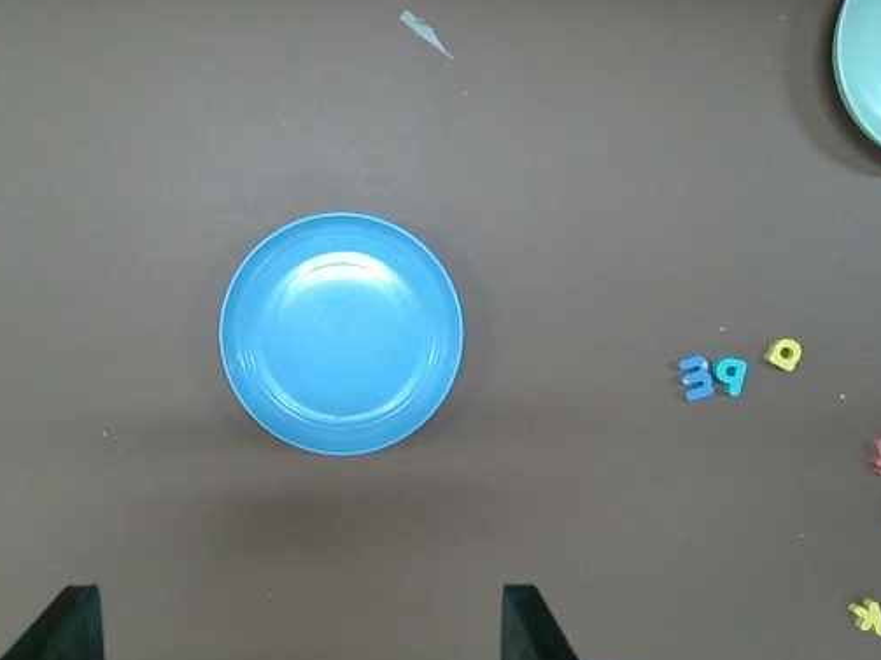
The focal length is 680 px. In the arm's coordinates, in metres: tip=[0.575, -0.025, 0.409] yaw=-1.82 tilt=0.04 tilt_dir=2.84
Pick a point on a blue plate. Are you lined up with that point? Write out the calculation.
Blue plate: pixel (338, 314)
Spot straight below the gripper: (336, 357)
Offset right in the image: about 0.003 m
Offset up in the image: about 0.036 m
Image right, in the arm's axes = (cos(yaw), sin(yaw)) = (cos(-1.82), sin(-1.82)) = (-0.247, -0.969)
Image up, in the arm's axes = (-sin(yaw), cos(yaw)) = (0.969, -0.247)
Move = offset right * image right + offset up * image up = 0.003 * (-0.247, -0.969) + 0.036 * (0.969, -0.247) = (0.034, -0.012) m
Target = tip + move = (0.575, -0.025) + (0.034, -0.012) = (0.609, -0.037) m
Distance to move = sqrt(0.034^2 + (-0.012)^2) = 0.036 m
Lined up (within 0.02 m)? 0.036 >= 0.02, so no
